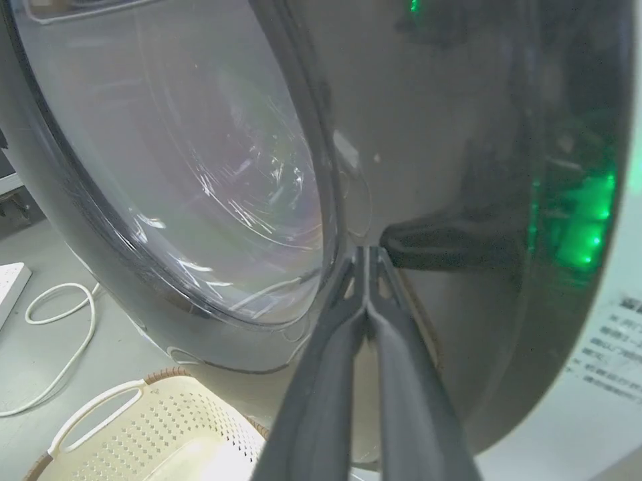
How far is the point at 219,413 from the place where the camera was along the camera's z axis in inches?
18.99

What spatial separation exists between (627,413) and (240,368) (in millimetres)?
246

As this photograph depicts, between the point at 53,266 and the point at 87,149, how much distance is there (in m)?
0.76

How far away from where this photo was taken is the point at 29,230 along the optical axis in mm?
1033

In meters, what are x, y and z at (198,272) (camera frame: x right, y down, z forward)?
(-0.115, 0.031, 0.323)

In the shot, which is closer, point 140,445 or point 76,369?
point 140,445

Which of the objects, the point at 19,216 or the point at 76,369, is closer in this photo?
the point at 76,369

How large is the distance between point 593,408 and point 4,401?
86.2 centimetres

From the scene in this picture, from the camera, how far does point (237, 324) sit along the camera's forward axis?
287 mm

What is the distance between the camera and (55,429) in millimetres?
566

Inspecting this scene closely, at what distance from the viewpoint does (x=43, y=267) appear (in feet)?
2.94

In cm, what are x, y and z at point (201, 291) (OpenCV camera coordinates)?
(-11.1, 4.8, 32.0)

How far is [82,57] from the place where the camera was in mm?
259

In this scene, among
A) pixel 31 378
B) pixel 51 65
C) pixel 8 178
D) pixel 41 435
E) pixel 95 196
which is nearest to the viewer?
pixel 51 65

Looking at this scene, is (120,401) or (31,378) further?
(31,378)

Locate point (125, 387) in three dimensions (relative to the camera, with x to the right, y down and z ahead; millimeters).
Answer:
(-248, 188, 438)

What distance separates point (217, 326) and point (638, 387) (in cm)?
28.6

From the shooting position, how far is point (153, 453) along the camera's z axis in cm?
49.9

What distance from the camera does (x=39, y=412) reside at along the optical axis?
590 mm

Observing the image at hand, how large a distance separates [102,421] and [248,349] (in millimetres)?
310

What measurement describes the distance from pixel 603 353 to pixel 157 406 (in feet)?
1.75

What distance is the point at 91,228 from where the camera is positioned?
341mm

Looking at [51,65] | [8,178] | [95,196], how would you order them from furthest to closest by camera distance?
[8,178] > [95,196] > [51,65]
